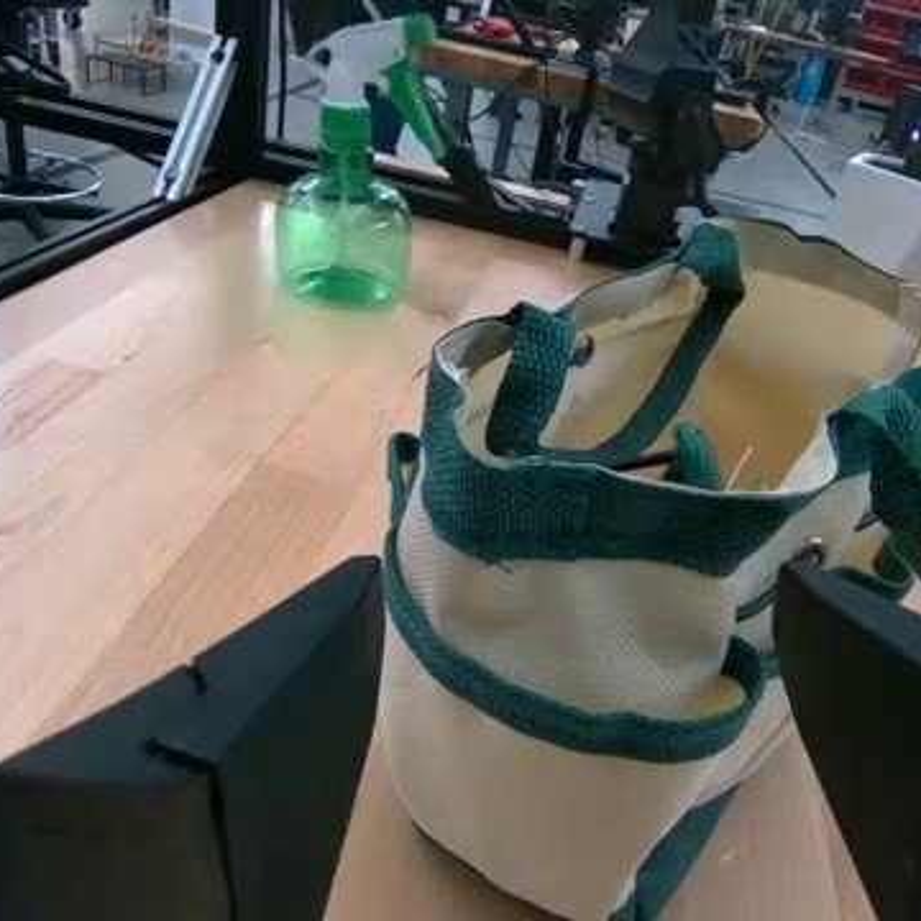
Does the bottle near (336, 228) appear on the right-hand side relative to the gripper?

No

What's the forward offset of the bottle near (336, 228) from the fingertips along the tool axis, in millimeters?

432 millimeters

